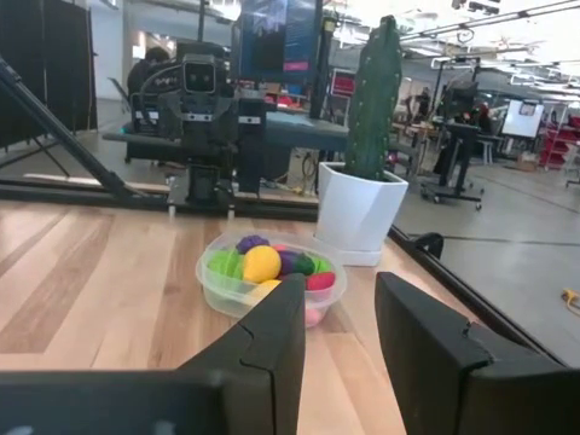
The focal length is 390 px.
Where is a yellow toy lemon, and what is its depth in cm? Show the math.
Location: (262, 259)
Edges: (243, 264), (280, 264)
Size in the image = 280 - 243 = 37 px
Real size ~ 4.2 cm
Depth = focal length * real size / size in the image = 390 * 4.2 / 37 = 44.3 cm
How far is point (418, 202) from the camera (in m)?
4.67
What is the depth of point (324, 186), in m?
0.60
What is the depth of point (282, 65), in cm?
112.9
